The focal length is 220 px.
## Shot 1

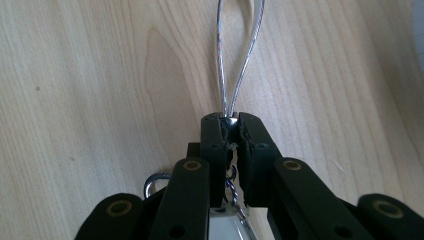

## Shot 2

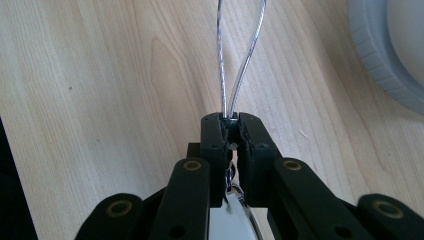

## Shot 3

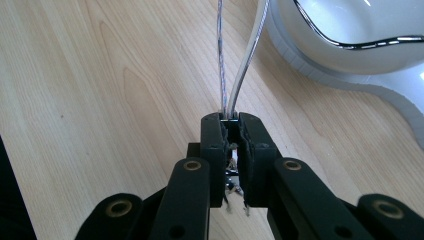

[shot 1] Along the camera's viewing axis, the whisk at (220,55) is 121 mm out.
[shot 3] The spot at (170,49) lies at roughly 214 mm from the camera.
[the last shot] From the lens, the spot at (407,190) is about 186 mm away.
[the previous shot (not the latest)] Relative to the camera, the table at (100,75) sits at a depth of 160 mm.
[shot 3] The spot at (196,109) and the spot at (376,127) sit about 166 mm from each other.
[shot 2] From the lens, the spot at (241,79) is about 159 mm away.
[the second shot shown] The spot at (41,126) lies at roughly 158 mm from the camera.
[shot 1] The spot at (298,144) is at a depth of 122 mm.
